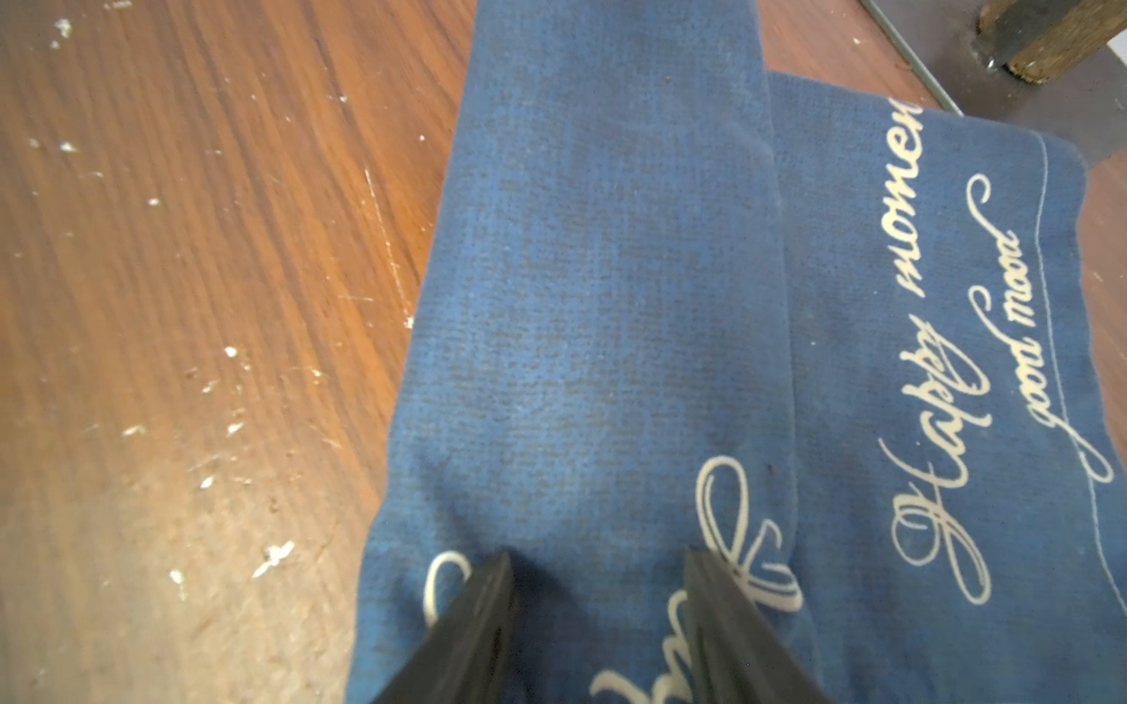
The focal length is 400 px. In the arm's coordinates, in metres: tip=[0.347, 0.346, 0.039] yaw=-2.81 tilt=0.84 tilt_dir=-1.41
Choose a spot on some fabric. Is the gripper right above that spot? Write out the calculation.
Fabric: at (690, 368)
Going straight down, the gripper lands at: (570, 576)
Error right in the picture ≈ 0.029 m
Error up in the picture ≈ 0.047 m
Picture right, in the arm's axes = (cos(yaw), sin(yaw)) = (cos(-2.81), sin(-2.81)) = (-0.946, -0.326)
Picture up, in the arm's axes = (-sin(yaw), cos(yaw)) = (0.326, -0.946)
Move = error right × picture right + error up × picture up = 0.029 × (-0.946, -0.326) + 0.047 × (0.326, -0.946) = (-0.012, -0.054) m
Goal = tip + move = (0.347, 0.346) + (-0.012, -0.054) = (0.335, 0.292) m
Distance to move = √((-0.012)² + (-0.054)²) = 0.055 m
Lined up (within 0.02 m)? 0.055 ≥ 0.02, so no
